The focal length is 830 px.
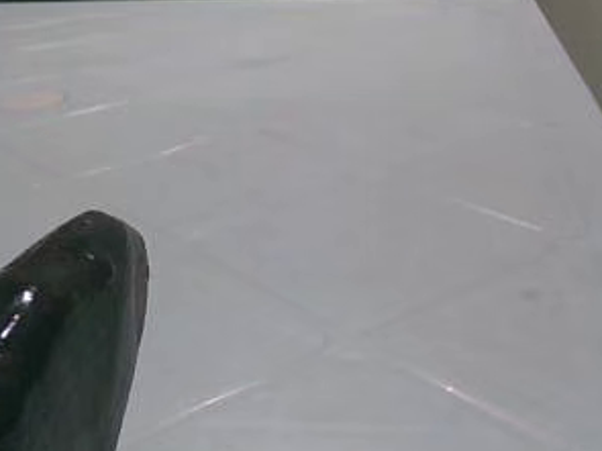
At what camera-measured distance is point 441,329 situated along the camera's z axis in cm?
28.2

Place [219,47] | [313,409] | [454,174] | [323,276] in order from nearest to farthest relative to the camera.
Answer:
[313,409] → [323,276] → [454,174] → [219,47]

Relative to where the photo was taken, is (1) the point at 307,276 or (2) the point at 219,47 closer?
(1) the point at 307,276

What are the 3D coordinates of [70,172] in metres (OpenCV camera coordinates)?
(-0.127, -0.029, 0.460)

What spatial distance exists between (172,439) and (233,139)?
10.76 inches

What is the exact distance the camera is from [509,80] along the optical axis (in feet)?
1.88

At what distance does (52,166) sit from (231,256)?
17.0cm

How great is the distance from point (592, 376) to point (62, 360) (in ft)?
0.69

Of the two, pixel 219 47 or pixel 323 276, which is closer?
pixel 323 276

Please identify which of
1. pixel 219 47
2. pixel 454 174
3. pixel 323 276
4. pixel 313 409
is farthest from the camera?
pixel 219 47

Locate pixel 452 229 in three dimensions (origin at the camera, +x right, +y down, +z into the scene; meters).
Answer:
(0.065, 0.002, 0.355)

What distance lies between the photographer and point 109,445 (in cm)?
8.9

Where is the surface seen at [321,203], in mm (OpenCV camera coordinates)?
(10, -11, 396)

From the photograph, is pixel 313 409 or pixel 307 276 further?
pixel 307 276

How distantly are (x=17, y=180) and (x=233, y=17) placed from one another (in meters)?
0.43

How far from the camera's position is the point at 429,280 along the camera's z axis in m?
0.32

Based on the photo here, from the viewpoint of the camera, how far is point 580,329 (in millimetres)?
273

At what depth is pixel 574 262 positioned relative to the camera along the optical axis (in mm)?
316

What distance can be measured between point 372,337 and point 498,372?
4.5 cm

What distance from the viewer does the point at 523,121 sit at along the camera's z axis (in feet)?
1.59

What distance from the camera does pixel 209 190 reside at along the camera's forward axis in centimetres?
42.0

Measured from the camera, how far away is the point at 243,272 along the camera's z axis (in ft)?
1.10

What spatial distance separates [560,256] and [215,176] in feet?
0.62
